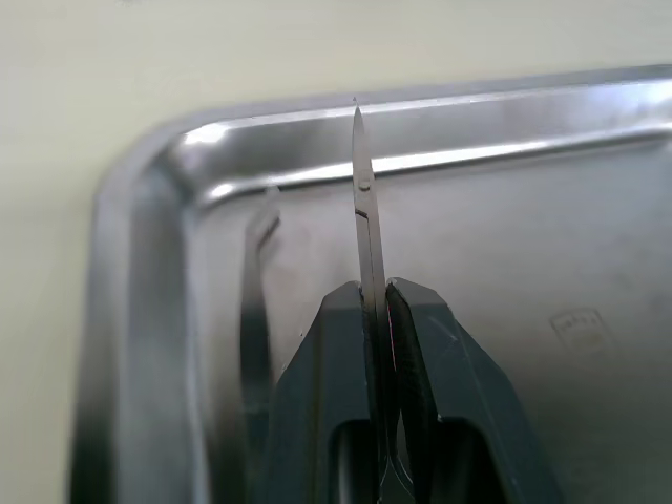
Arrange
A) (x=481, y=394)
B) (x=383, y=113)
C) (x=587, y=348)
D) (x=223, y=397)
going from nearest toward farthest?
1. (x=481, y=394)
2. (x=223, y=397)
3. (x=587, y=348)
4. (x=383, y=113)

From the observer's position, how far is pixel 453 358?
0.213ft

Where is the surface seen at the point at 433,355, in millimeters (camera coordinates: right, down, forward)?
(15, 17, 65)

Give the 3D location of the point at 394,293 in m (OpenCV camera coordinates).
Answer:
(0.012, 0.009, 0.085)

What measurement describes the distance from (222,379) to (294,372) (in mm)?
64

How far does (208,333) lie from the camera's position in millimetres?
129

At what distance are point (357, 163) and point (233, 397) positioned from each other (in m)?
0.075

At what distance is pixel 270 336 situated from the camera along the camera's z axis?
13.3 centimetres

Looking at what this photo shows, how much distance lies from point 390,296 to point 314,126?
0.106 metres

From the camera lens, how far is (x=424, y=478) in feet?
0.212

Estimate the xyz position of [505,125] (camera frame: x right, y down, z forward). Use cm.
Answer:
(7.9, -5.9, 19.2)

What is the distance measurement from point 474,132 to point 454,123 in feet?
0.038

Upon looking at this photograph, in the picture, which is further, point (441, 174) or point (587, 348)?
point (441, 174)

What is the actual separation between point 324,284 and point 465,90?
4.38 inches

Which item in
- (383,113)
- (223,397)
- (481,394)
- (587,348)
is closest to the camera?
(481,394)

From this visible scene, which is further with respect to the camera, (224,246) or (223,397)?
(224,246)

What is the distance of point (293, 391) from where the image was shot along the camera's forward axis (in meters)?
0.062

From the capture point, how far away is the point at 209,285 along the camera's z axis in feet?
0.458

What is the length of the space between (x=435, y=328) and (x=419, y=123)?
0.133 m

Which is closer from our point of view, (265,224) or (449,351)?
(449,351)

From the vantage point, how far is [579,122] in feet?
0.659

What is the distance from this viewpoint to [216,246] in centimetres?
14.8

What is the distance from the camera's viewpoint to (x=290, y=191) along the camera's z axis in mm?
169
